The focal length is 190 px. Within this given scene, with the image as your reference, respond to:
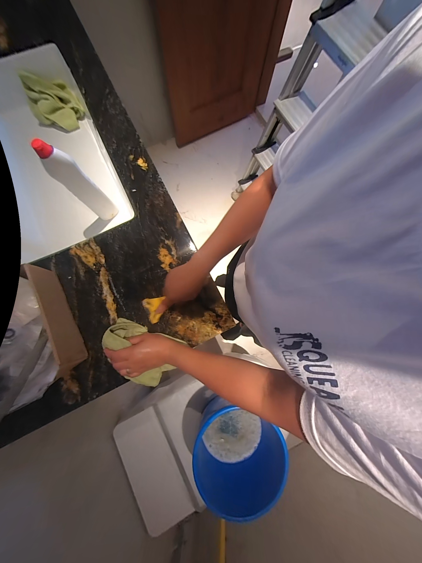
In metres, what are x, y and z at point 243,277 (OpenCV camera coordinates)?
(0.068, -0.008, 0.397)

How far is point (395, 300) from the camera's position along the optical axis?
136mm

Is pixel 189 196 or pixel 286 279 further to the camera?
pixel 189 196

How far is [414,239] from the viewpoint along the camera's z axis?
0.419ft

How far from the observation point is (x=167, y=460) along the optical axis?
0.712 metres

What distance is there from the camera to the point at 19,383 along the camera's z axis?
34.8 cm

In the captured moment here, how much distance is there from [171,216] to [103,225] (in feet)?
0.964

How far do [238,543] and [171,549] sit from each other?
0.283 meters

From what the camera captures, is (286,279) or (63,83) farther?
(63,83)

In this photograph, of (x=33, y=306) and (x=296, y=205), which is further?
(x=33, y=306)

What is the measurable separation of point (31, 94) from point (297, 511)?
1.997m

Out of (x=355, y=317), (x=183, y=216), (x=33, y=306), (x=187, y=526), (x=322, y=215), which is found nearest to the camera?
(x=355, y=317)

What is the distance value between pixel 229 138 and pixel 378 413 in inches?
71.39

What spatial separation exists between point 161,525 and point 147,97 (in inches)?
85.90

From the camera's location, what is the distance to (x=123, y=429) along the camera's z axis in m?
0.707

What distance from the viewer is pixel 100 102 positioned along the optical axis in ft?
1.897

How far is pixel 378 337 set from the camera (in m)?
0.139

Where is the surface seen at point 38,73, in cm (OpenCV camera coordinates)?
(-60.0, -72.4, 65.9)

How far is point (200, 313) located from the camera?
464 mm

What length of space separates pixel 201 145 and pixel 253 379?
168.4cm

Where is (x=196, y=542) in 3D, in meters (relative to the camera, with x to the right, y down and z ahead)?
(-0.057, 1.053, 0.765)

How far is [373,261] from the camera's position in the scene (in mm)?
148

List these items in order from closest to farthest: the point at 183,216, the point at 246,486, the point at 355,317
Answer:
the point at 355,317
the point at 246,486
the point at 183,216
